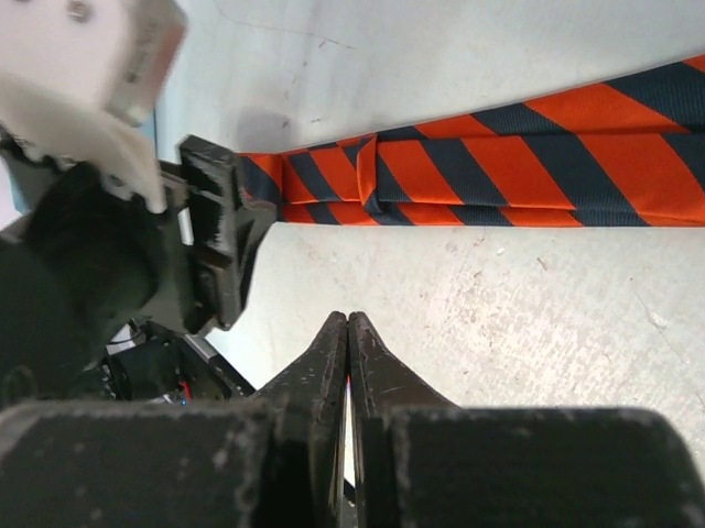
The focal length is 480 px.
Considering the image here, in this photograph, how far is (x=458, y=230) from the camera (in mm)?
268

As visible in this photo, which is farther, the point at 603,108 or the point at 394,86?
the point at 394,86

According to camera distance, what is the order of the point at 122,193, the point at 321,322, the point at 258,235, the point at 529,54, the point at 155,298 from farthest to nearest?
the point at 321,322, the point at 258,235, the point at 529,54, the point at 155,298, the point at 122,193

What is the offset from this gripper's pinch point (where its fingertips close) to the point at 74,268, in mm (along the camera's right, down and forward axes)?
(-93, -16, 11)

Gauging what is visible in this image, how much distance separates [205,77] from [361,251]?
0.685 ft

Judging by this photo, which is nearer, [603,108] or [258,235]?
[603,108]

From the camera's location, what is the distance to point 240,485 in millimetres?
31

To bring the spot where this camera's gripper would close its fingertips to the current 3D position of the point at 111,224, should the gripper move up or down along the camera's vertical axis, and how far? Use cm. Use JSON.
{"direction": "up", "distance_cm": 3.3}

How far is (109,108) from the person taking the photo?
13.2cm

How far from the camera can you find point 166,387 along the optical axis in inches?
19.94

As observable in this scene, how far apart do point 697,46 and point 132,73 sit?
204mm

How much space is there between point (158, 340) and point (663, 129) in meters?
0.496

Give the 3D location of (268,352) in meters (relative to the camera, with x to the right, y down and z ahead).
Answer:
(-0.075, 0.079, 0.420)

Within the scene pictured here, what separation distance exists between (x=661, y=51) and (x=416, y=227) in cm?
14.4

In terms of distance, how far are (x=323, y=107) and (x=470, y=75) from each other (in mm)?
108

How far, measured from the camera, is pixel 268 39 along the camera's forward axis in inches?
13.18

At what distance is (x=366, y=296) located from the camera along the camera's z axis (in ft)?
1.069

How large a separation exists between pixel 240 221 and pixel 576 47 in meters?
0.170

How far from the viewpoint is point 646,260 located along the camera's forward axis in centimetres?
20.9

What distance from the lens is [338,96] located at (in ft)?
0.996

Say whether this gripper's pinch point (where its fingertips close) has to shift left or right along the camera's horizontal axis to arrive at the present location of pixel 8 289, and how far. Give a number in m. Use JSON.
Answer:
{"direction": "left", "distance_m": 0.068}

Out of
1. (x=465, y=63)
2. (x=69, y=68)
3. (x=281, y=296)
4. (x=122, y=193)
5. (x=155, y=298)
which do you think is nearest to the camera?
(x=69, y=68)

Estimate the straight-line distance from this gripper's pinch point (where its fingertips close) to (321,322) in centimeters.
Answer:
21.8

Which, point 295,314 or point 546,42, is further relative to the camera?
point 295,314

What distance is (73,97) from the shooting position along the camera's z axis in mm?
126

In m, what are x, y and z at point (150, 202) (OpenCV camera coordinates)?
(-0.072, -0.022, 0.167)

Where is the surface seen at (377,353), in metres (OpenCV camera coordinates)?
(0.006, 0.020, 0.106)
